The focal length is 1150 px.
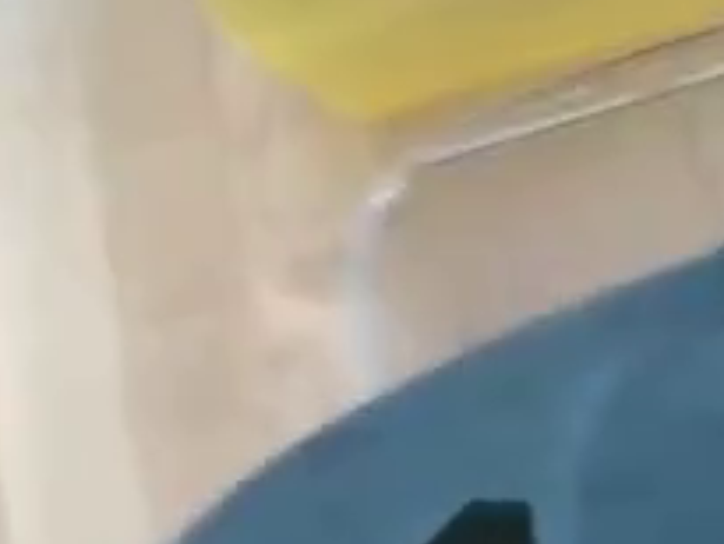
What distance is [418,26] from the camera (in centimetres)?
31.7

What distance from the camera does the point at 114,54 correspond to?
1.341ft

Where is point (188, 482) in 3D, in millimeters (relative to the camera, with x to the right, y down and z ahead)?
(-50, 63, 350)

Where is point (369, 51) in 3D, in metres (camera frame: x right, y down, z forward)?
(0.003, -0.061, 0.328)

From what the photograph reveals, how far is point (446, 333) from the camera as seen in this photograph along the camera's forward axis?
34.0cm

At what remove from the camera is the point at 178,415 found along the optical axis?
358 millimetres

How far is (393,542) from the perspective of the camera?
20.1 centimetres

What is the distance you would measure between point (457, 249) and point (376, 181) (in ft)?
0.117

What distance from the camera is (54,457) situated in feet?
1.199

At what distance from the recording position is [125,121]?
1.308 feet

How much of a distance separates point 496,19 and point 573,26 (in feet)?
0.085

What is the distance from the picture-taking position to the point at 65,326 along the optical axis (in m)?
0.379

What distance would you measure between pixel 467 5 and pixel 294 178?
0.090 meters

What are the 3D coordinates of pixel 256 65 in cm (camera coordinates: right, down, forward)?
(-3.3, -6.8, 39.1)

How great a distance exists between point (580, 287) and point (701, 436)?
13.8cm

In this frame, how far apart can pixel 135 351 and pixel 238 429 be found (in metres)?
0.044

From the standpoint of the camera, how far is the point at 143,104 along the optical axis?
0.399 m

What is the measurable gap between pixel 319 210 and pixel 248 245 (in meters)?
0.025
